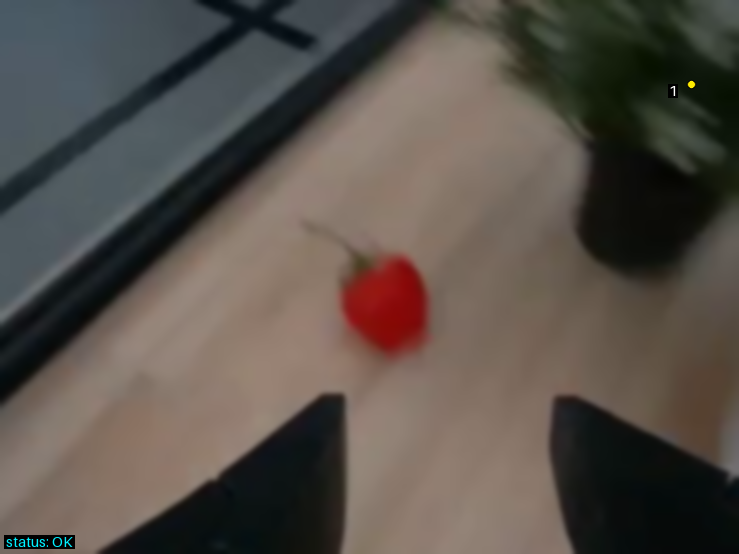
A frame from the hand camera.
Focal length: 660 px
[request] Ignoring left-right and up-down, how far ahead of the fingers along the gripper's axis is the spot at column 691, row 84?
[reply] 13.2 centimetres ahead.
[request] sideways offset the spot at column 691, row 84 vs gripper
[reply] 8.9 centimetres right or so.
